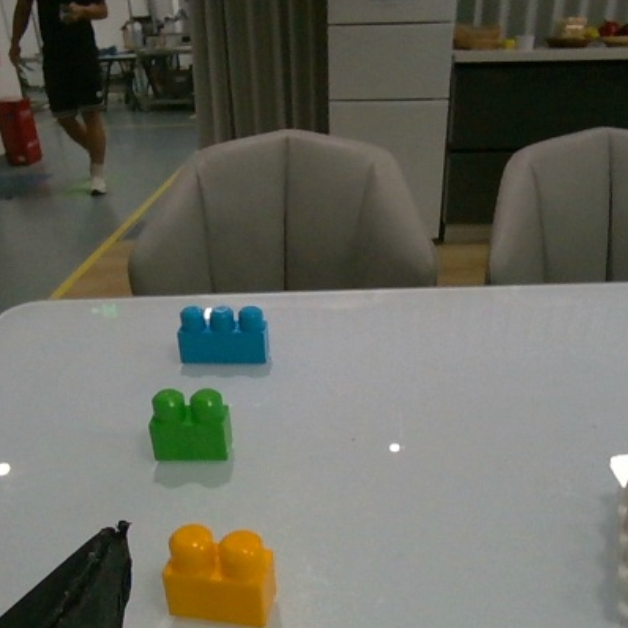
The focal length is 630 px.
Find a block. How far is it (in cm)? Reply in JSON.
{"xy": [221, 581], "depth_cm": 38.2}
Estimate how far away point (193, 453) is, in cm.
54.8
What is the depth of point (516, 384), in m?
0.662
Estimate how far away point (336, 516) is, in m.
0.488
